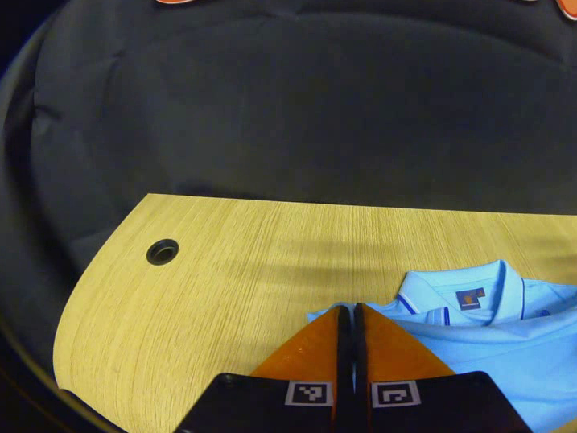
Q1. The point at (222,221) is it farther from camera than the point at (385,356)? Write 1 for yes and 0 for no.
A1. 1

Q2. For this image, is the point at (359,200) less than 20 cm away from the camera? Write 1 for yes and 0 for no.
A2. 0

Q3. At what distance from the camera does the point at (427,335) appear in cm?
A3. Approx. 19.8 cm.

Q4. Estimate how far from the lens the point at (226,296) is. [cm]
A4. Approx. 29.6 cm.

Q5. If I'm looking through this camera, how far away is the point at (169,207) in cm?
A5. Approx. 46.4 cm.

